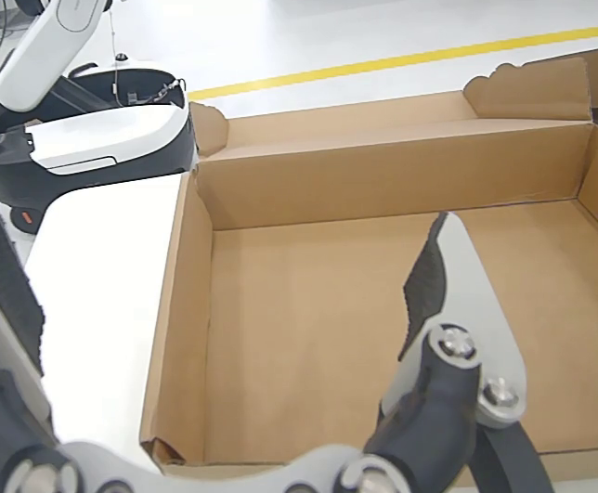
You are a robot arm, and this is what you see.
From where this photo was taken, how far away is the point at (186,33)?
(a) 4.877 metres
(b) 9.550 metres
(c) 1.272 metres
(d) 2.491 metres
(d) 2.491 metres
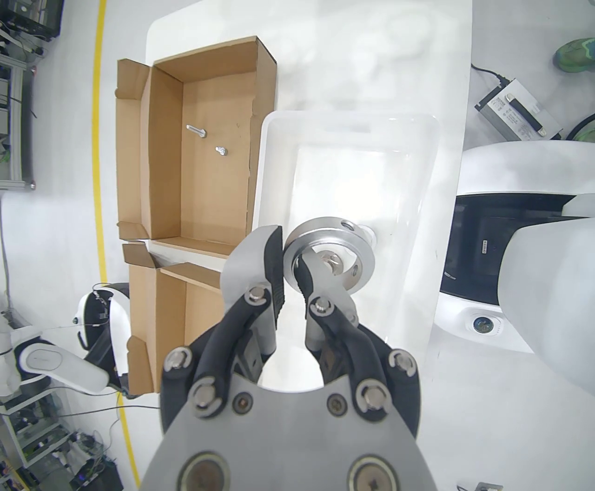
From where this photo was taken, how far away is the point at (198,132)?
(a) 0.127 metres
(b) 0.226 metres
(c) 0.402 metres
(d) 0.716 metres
(c) 0.402 metres
